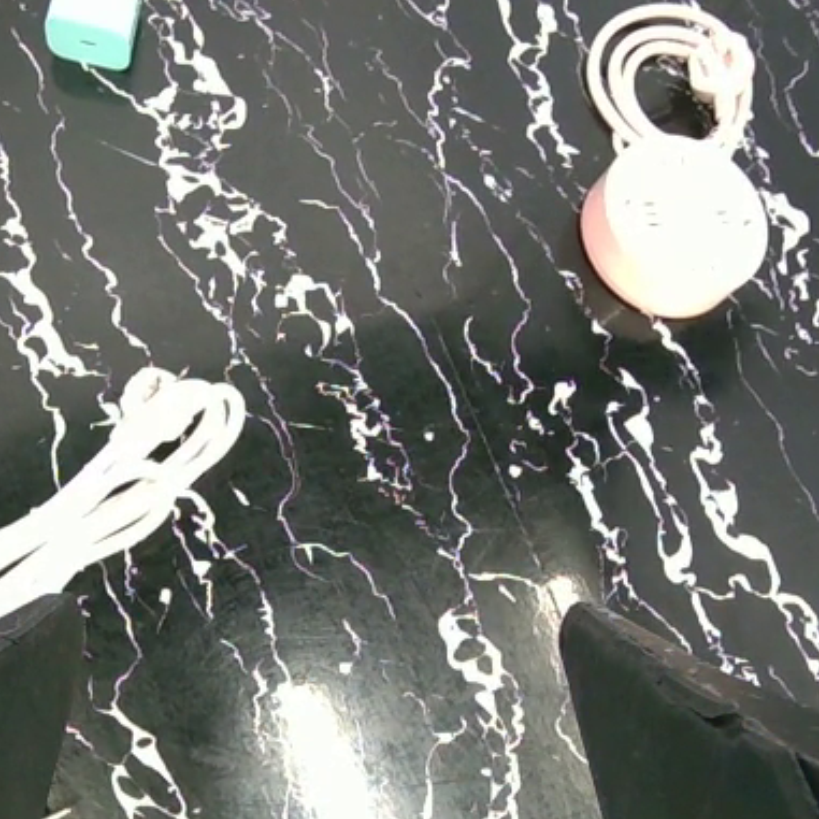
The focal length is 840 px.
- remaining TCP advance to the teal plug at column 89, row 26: 0.38 m
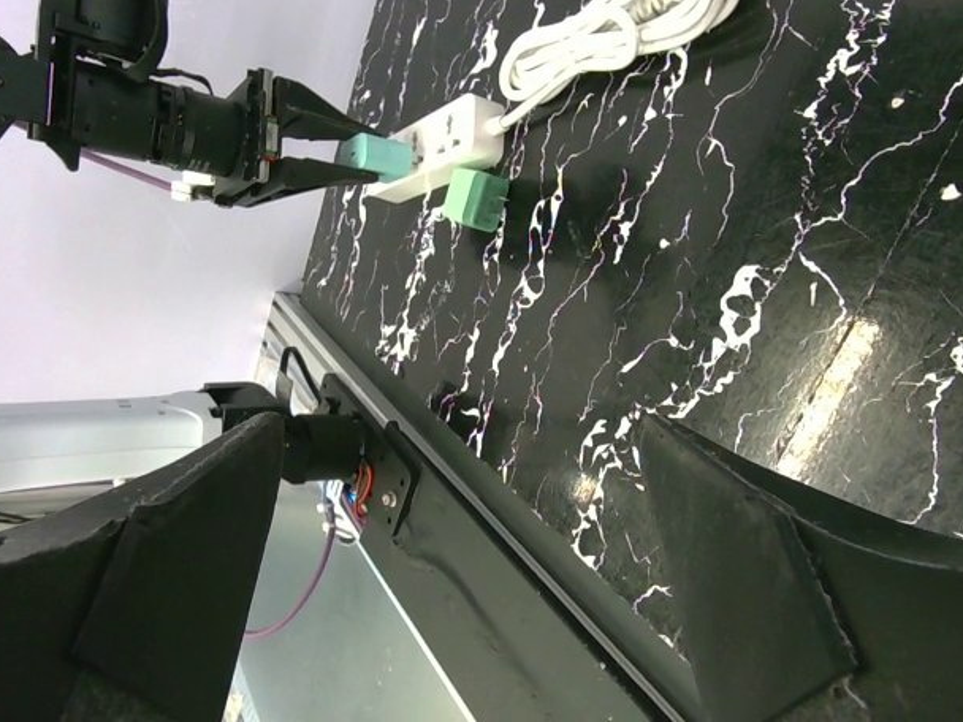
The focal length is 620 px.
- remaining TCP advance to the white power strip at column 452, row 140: 0.36 m
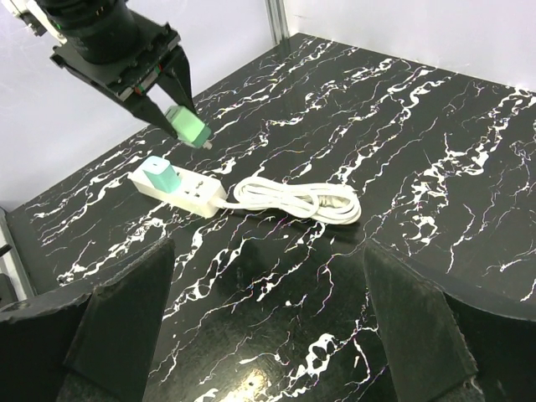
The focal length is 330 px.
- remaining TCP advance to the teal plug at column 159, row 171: 0.24 m
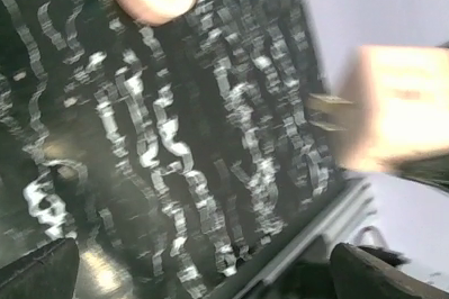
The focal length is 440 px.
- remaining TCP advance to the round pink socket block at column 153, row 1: 0.36 m
